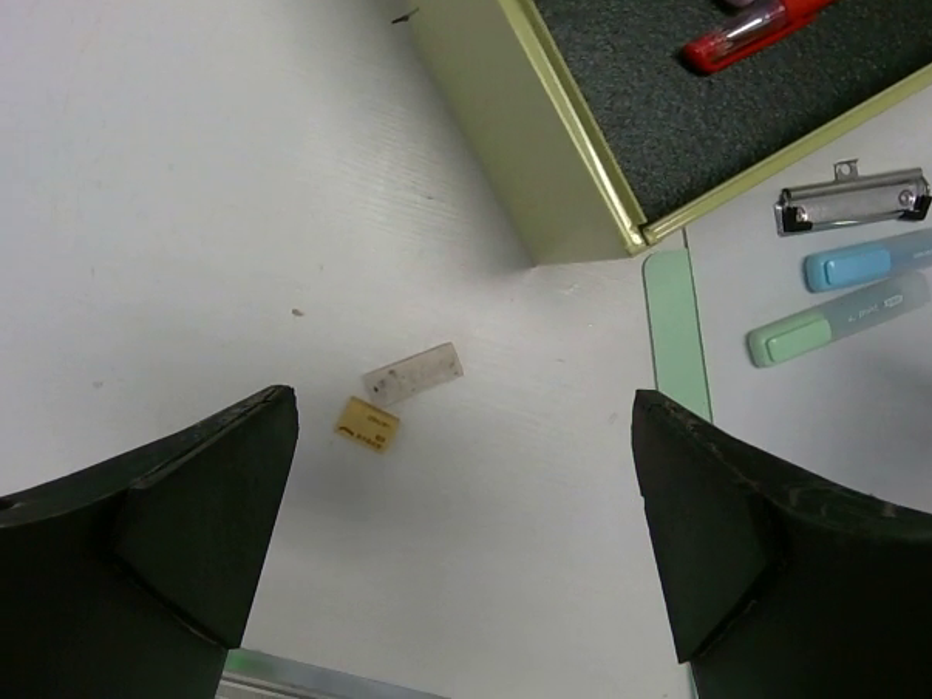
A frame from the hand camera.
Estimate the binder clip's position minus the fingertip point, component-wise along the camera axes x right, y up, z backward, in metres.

(0.232, 0.099, -0.221)

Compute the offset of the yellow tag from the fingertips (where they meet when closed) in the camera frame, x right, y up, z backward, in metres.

(-0.063, -0.036, -0.202)

